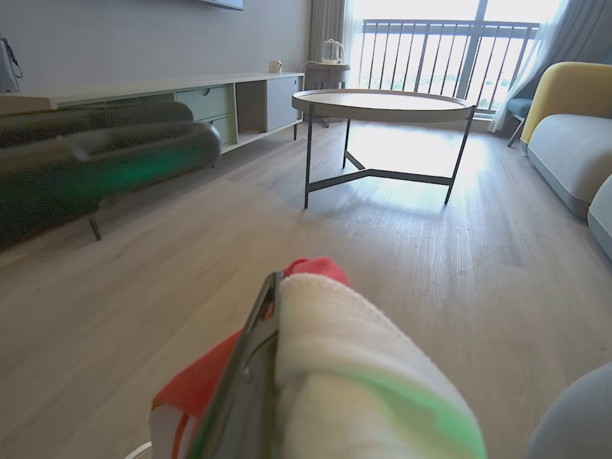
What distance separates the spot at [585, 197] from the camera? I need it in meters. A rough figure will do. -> 1.37
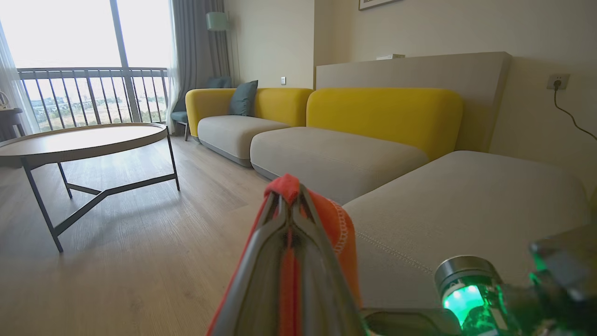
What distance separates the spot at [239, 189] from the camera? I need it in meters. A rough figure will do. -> 1.58
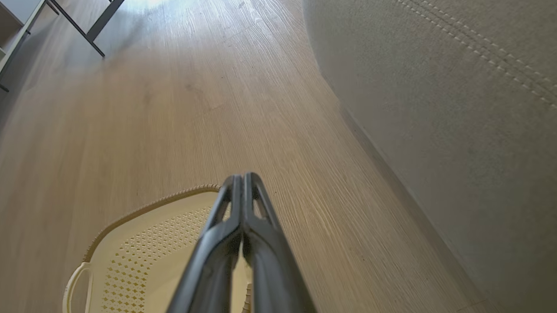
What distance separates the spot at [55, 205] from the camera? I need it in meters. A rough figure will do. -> 0.81
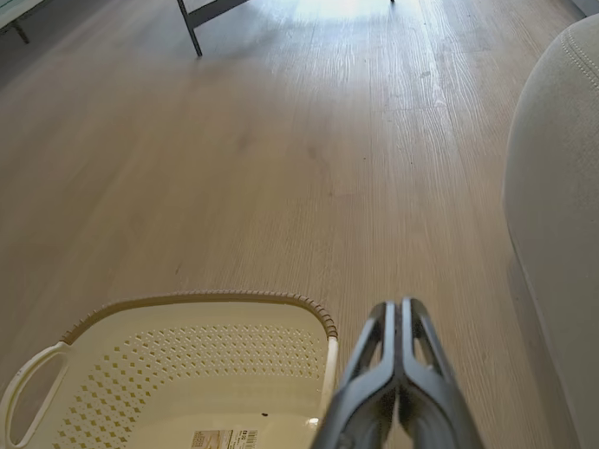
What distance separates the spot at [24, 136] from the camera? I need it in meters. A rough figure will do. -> 1.27
